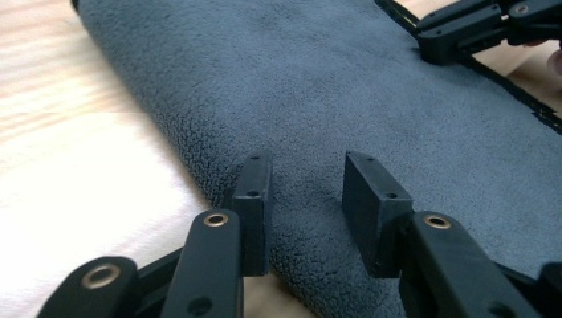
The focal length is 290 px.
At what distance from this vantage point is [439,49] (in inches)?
6.49

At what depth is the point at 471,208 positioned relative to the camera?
0.383ft

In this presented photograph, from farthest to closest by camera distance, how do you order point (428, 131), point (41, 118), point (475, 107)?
1. point (475, 107)
2. point (428, 131)
3. point (41, 118)

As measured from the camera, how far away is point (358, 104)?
136 millimetres

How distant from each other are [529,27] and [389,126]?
0.305 feet

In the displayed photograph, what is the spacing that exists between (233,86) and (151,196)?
0.173ft

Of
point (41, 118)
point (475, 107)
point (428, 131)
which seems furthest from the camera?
point (475, 107)

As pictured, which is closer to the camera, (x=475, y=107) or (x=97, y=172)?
(x=97, y=172)

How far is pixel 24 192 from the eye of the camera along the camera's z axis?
0.098m

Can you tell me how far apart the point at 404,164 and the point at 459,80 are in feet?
0.299

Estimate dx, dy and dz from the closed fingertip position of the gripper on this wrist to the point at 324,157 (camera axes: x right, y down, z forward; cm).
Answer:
(0.7, -0.8, -0.4)

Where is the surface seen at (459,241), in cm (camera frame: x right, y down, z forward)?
(3.8, 1.8, 6.1)

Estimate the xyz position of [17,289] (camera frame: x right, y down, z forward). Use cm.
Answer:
(-7.8, 3.8, 8.4)

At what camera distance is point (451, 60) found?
0.170m

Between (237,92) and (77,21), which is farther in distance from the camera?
(77,21)

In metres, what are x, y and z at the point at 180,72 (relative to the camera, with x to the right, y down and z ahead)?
(-0.038, -0.033, 0.109)

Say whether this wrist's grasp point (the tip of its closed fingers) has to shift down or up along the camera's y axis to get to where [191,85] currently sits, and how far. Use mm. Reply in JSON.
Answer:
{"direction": "up", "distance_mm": 35}

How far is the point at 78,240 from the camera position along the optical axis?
9.4 cm

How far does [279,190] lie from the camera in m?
0.097

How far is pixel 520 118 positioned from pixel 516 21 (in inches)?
2.21

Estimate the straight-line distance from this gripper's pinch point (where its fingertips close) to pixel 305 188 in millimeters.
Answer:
15

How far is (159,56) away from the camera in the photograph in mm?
110

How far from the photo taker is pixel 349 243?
0.303 feet

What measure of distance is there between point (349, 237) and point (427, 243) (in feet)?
0.115

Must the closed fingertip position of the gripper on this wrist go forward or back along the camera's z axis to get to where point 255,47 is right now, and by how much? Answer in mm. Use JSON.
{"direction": "forward", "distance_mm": 25}
